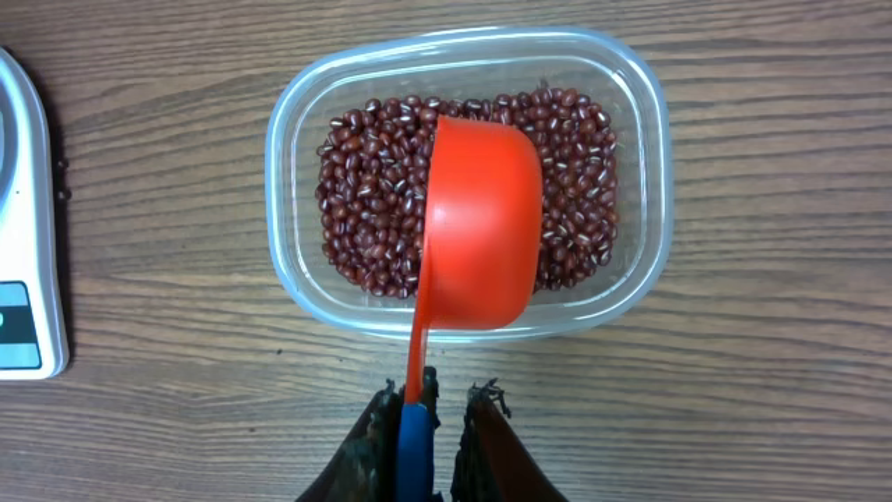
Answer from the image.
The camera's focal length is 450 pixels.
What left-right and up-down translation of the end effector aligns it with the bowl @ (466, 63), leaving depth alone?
Right by 0.9 centimeters / up by 6.3 centimeters

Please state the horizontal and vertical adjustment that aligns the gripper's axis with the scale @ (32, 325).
Left by 24.8 centimeters / down by 8.3 centimeters

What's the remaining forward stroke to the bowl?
Roughly 12.5 centimeters

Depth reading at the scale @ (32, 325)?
Roughly 27.0 centimeters

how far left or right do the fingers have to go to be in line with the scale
Left by 24.8 centimeters

